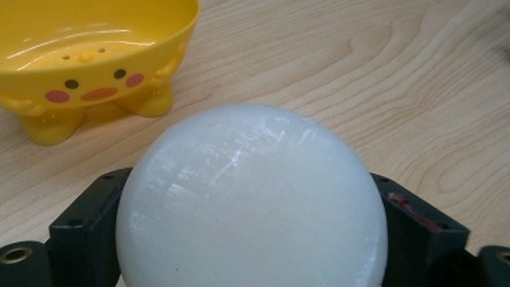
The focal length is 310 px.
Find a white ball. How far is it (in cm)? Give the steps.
Pixel: (250, 230)
Endpoints: (118, 223), (385, 223)
Apparent span = 385 - 118 = 267 px
Physical span ~ 6.3 cm
Depth = focal length * physical span / apparent span = 310 * 6.3 / 267 = 7.3 cm
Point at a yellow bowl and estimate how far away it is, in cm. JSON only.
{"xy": [54, 57], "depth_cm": 17.3}
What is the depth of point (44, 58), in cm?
17.0
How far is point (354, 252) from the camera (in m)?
0.067
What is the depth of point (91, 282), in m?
0.067
